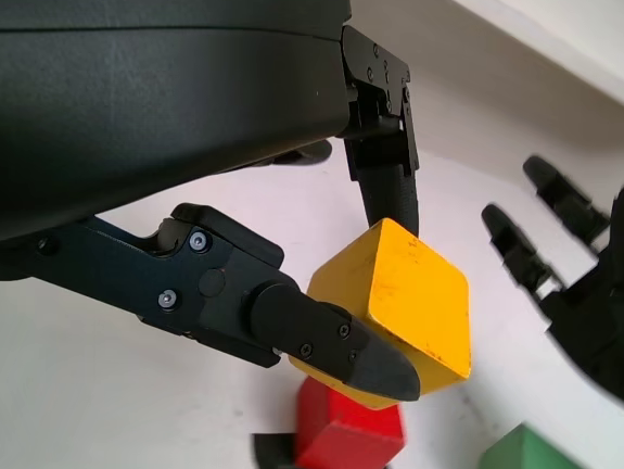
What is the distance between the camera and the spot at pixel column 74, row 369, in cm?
20.1 cm, roughly.

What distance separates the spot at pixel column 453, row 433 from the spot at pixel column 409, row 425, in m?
I get 0.035 m.

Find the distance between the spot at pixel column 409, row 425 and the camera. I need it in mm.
It's about 275 mm away.

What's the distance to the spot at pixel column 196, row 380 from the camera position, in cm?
Roughly 22.3 cm from the viewpoint.

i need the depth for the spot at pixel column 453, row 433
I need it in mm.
Its depth is about 287 mm.

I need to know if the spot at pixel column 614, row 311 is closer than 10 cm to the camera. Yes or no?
No

